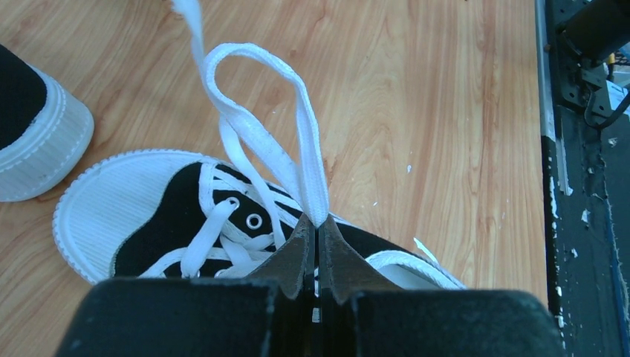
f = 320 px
Q: Tell me the sideways offset of the shoe located at [47, 122] relative to the end effector. Roughly is fine. Reply in plain English.
A: 0.14 meters left, roughly.
Q: The shoe located at [47, 122]: still ahead of the fingertips after they advance 0.07 meters in the direction they face?
A: nope
